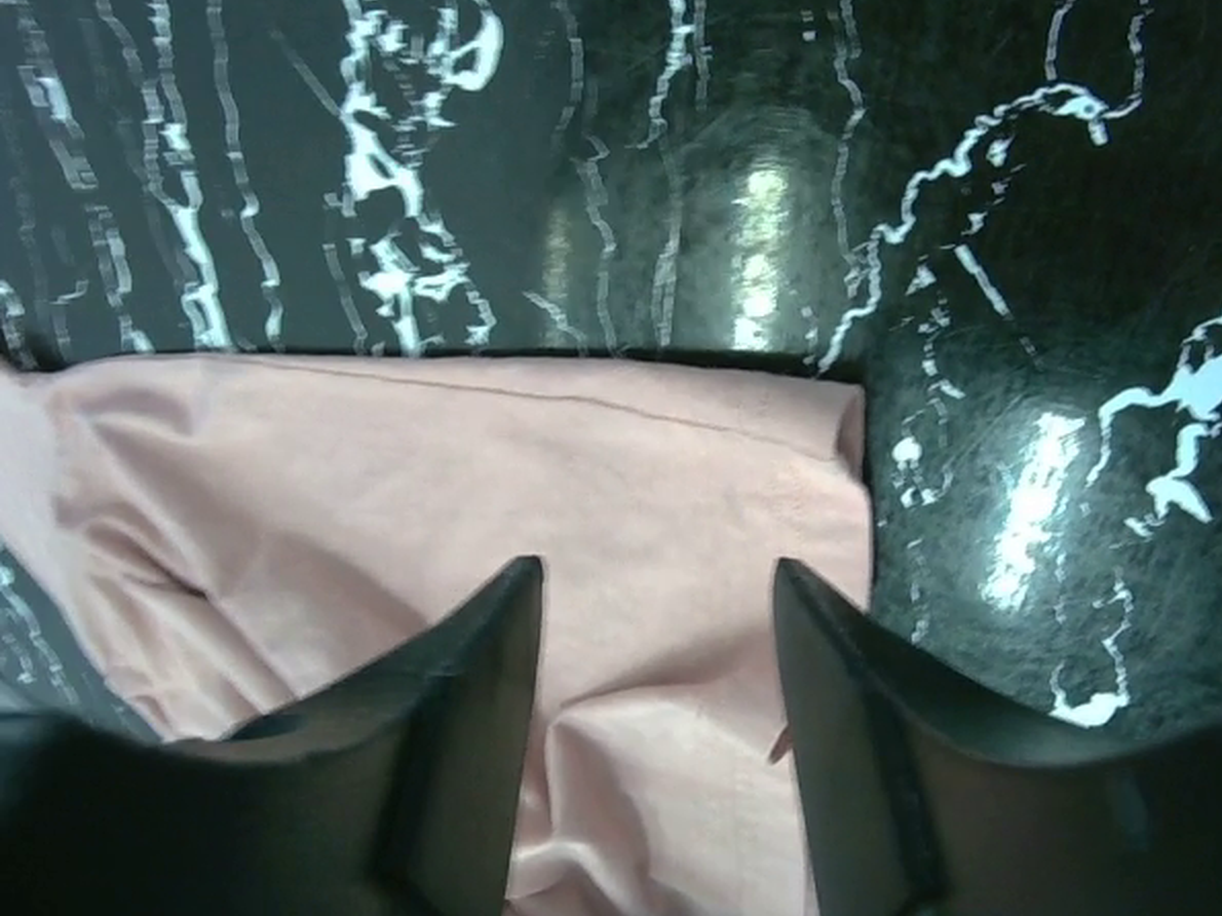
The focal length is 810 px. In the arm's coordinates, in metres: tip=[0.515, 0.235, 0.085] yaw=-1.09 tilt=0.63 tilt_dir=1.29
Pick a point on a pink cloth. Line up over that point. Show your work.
Pink cloth: pixel (239, 526)
Spot straight below the gripper: (787, 439)
Offset right in the picture ≈ -0.246 m
Offset up in the picture ≈ -0.091 m
Picture right, in the arm's axes = (cos(yaw), sin(yaw)) = (cos(-1.09), sin(-1.09)) = (0.462, -0.887)
Picture up, in the arm's axes = (-sin(yaw), cos(yaw)) = (0.887, 0.462)
Move = offset right × picture right + offset up × picture up = -0.246 × (0.462, -0.887) + (-0.091) × (0.887, 0.462) = (-0.194, 0.176) m
New position = tip + move = (0.515, 0.235) + (-0.194, 0.176) = (0.321, 0.411) m
Length of the move = √((-0.194)² + 0.176²) = 0.262 m
Lined up before the move (within 0.02 m)? 0.262 ≥ 0.02, so no
